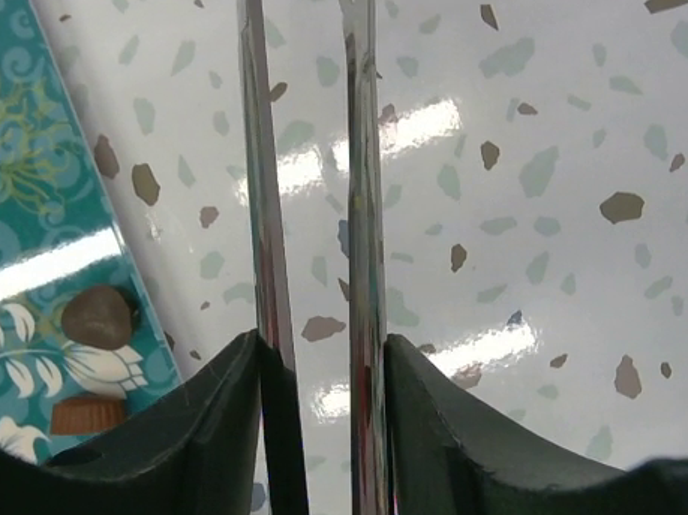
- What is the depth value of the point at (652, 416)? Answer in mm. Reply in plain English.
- In camera coordinates, the point at (652, 416) has a depth of 280 millimeters.
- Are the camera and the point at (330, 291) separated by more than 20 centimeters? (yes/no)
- Yes
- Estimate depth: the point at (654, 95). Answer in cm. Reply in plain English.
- The camera is separated from the point at (654, 95) by 26.7 centimeters.
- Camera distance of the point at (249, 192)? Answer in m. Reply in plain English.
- The camera sees the point at (249, 192) at a depth of 0.280 meters.
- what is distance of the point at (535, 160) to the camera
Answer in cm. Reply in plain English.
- Relative to the camera, the point at (535, 160) sits at a depth of 27.2 centimeters.
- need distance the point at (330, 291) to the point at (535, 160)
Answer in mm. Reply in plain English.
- In the real scene, the point at (330, 291) and the point at (535, 160) are separated by 112 millimeters, point to point.
